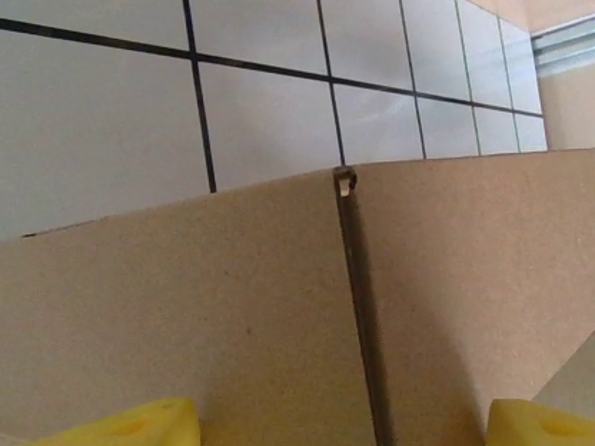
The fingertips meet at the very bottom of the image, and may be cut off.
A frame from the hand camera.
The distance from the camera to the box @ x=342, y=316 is 0.08 metres.
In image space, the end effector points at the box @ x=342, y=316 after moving up.
